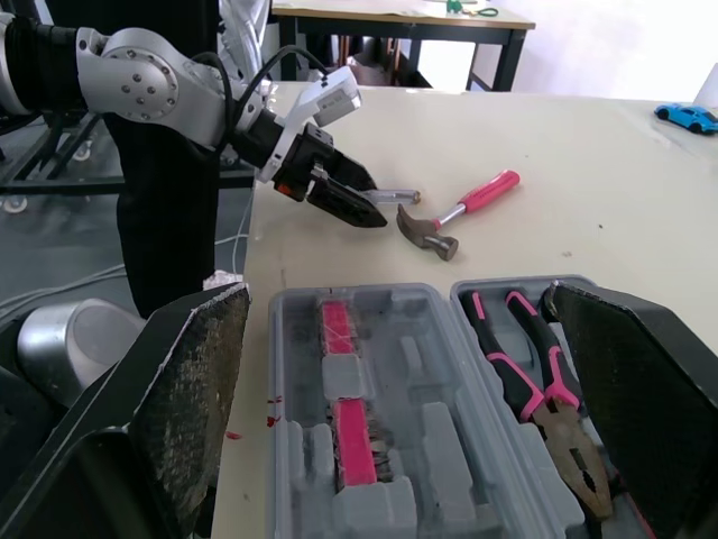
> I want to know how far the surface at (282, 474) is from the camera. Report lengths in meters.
0.209m
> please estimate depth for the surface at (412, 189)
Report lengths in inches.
17.3in
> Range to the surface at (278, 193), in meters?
0.436m
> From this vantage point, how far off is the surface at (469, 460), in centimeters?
22.7cm
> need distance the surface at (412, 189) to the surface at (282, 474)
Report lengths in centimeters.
30.7cm
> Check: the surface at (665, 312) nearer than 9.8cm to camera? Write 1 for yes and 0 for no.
1
